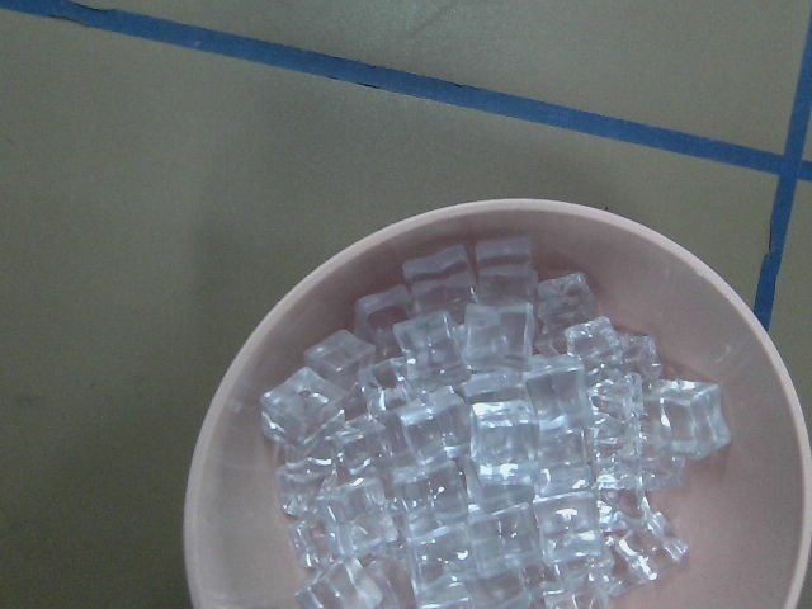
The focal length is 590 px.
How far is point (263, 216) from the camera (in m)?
0.266
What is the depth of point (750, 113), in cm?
28.7
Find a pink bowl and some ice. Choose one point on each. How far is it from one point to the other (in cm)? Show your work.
Pink bowl: pixel (742, 514), depth: about 21.8 cm
Ice: pixel (500, 330), depth: about 21.5 cm
Difference in the image plane: about 11.4 cm
Depth difference = 21.8 - 21.5 = 0.3 cm
Total distance = sqrt(difference in the image plane^2 + depth difference^2) = sqrt(11.4^2 + 0.3^2) = 11.4 cm
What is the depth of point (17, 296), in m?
0.258
